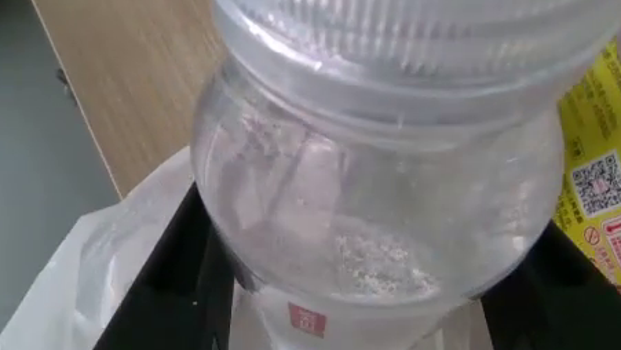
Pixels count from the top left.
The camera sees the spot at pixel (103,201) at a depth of 883 mm.
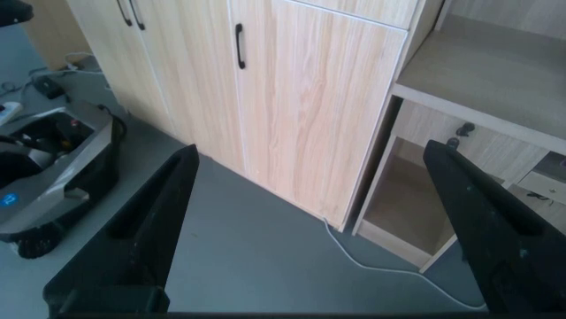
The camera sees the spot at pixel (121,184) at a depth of 1121 mm.
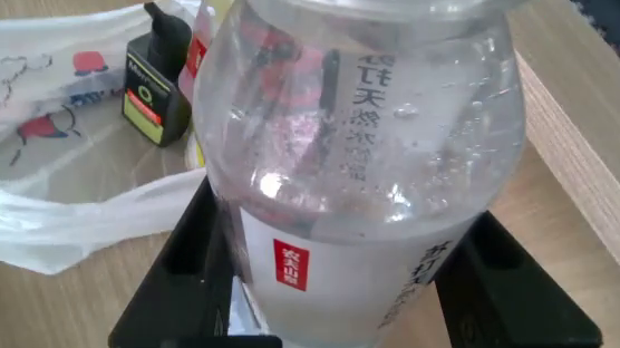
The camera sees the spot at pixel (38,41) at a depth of 302 mm.
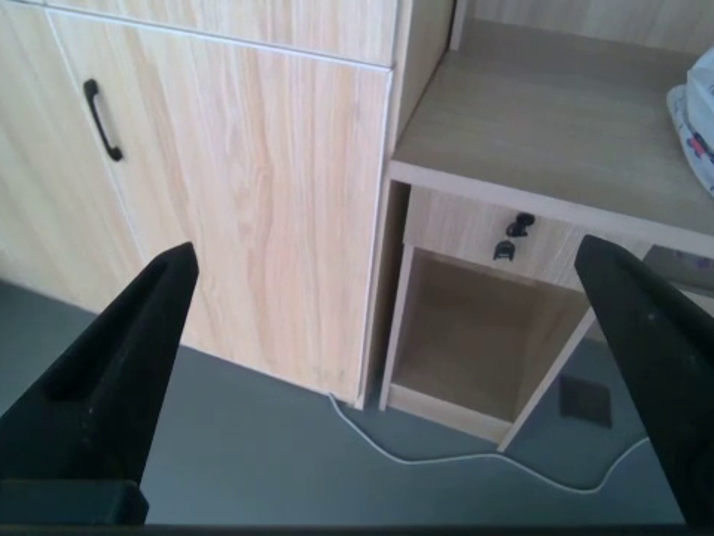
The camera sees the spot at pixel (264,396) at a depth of 1002 mm.
